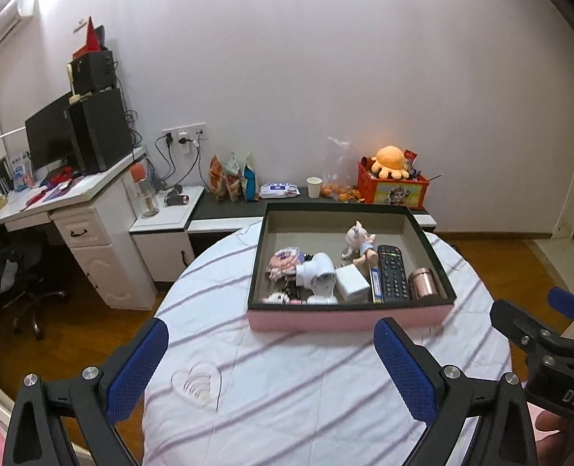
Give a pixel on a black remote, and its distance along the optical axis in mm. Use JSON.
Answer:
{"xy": [392, 273], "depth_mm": 368}

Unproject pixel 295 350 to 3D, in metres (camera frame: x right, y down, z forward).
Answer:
(0.012, 0.147, 0.289)

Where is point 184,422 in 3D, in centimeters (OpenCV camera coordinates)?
(-11.2, 21.2, 20.1)

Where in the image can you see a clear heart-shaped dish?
(196, 383)

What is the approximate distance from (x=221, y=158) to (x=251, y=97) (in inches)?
14.19

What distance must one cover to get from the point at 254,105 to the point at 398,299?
1.087m

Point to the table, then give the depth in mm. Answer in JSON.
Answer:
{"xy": [295, 405], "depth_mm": 228}

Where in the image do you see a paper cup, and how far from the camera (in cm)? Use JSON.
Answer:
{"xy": [314, 187], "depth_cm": 121.7}

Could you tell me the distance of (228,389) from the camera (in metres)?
0.242

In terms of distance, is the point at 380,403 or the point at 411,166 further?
the point at 411,166

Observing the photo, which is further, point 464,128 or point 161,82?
point 464,128

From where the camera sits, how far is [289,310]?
282mm

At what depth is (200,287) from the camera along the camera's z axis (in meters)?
0.371

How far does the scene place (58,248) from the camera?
153.0 centimetres

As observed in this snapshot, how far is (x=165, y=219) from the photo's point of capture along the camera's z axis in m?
1.061

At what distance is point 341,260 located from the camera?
41.6cm

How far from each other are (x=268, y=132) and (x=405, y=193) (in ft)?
2.417

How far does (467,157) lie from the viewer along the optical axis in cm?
122.7

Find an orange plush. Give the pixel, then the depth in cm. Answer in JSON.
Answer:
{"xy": [390, 160], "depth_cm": 107.3}

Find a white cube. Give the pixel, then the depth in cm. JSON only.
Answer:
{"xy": [352, 284], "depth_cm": 34.5}

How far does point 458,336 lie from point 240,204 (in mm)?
1079

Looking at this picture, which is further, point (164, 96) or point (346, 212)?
point (164, 96)

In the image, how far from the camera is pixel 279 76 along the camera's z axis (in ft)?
3.295
